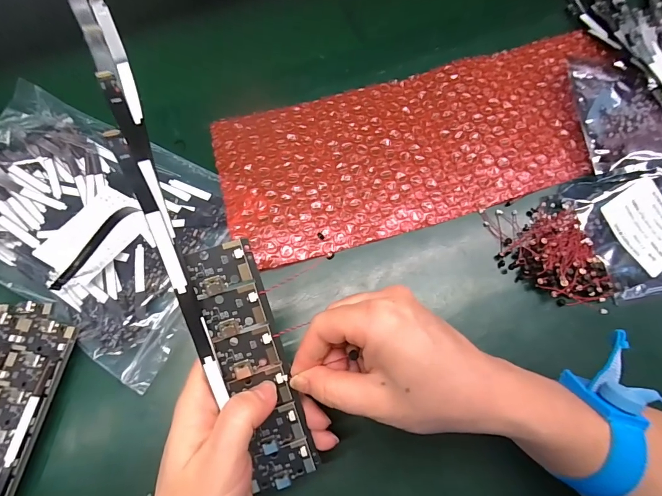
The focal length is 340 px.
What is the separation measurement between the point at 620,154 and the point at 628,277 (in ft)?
0.317

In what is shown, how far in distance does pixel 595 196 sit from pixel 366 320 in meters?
0.220

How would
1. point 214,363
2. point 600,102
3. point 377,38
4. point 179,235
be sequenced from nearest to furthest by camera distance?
point 214,363, point 179,235, point 600,102, point 377,38

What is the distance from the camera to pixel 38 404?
216 mm

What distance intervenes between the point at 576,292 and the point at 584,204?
6.5cm

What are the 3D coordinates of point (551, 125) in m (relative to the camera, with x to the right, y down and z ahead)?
(0.187, -0.104, 0.291)

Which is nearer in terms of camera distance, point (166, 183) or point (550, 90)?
point (166, 183)

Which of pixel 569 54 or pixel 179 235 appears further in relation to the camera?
pixel 569 54

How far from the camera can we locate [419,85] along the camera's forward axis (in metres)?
0.308

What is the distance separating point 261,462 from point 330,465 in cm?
5.1

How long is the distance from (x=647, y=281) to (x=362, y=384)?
22.8 centimetres

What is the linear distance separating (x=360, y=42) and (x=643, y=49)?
242 mm

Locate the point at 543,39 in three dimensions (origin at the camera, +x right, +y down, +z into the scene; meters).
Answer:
(0.201, -0.197, 0.326)

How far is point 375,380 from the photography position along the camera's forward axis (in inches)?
6.04

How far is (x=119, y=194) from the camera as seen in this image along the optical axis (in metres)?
0.271

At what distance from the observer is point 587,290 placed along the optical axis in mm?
237

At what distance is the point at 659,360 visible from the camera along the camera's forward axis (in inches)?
9.13

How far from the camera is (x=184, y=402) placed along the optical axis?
16.4cm

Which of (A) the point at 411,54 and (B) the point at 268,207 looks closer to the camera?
(B) the point at 268,207

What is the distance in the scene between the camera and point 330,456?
0.214 meters

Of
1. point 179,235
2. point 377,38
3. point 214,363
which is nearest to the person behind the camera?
point 214,363

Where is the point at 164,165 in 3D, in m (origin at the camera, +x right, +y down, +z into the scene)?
(-0.134, -0.066, 0.276)

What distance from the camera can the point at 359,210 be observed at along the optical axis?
0.266 meters
